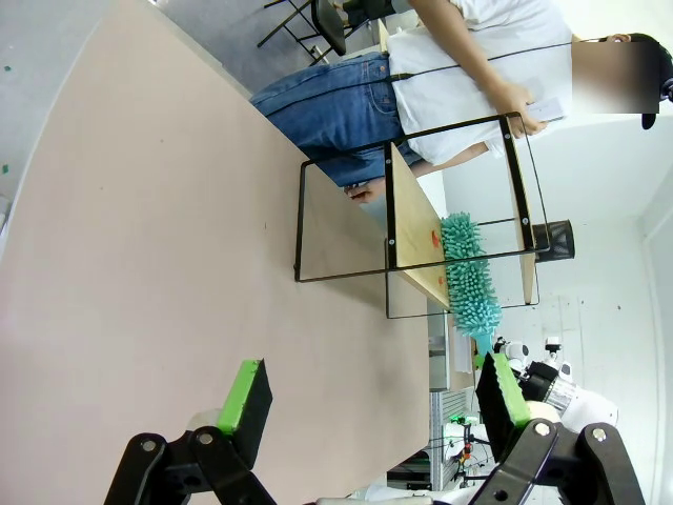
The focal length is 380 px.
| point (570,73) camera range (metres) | 0.64 |
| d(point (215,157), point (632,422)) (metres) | 4.07 |
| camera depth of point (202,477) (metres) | 0.09 |
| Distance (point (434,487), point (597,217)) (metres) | 2.92 |
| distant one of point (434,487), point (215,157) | point (434,487) |
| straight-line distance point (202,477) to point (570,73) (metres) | 0.90 |
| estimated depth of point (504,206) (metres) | 3.02 |
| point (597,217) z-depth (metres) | 3.10 |
